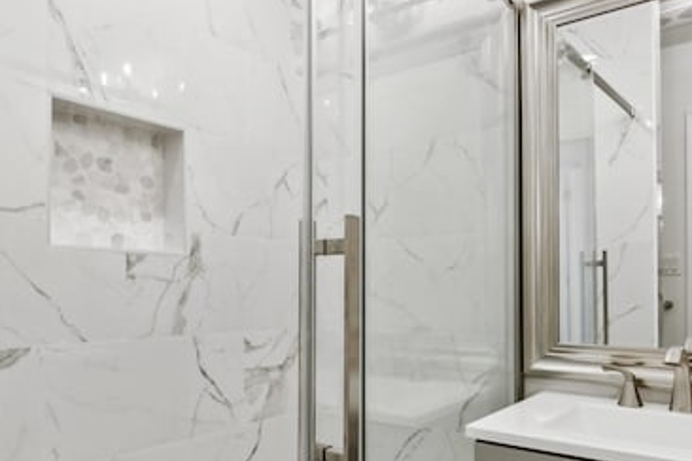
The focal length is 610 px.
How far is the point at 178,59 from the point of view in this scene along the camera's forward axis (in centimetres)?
186

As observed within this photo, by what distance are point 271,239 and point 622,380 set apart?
3.90 ft

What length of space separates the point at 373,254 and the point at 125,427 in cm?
99

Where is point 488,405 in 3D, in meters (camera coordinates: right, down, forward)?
(0.35, 0.44, 1.46)

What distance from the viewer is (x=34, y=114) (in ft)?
4.94

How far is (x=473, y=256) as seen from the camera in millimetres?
1418

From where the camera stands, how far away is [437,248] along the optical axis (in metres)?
1.26

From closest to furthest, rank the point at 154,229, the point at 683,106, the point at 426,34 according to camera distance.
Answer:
the point at 426,34, the point at 683,106, the point at 154,229

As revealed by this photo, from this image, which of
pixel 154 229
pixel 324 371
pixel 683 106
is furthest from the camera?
pixel 154 229

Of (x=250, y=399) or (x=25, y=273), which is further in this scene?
(x=250, y=399)

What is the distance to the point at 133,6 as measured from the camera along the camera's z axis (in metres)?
1.75

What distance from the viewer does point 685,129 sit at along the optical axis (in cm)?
147

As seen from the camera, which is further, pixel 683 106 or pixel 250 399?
pixel 250 399

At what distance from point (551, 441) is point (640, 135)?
2.75ft

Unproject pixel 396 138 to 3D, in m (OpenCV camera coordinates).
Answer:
(0.09, -0.16, 1.13)

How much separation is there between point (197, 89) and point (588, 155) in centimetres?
115

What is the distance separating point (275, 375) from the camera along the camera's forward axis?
2.06 meters

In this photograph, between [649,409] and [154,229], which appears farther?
[154,229]

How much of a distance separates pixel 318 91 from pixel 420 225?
14.0 inches

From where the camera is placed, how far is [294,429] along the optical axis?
6.90 ft

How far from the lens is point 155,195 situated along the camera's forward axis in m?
1.85

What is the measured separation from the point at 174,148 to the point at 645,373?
1.44m

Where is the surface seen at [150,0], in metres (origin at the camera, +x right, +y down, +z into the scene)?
(-0.55, -0.63, 1.79)
